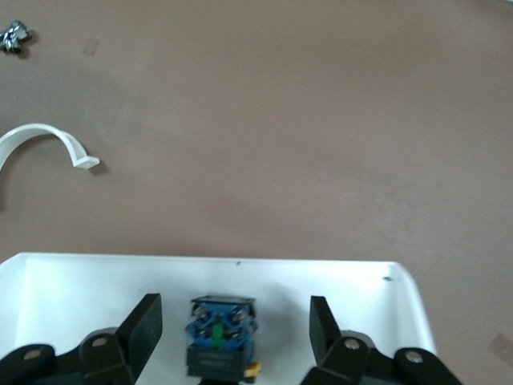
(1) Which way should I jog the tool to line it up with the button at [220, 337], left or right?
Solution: left
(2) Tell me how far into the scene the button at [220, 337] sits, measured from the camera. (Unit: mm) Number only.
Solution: 170
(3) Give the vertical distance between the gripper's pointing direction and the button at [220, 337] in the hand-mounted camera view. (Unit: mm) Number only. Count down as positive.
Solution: 20
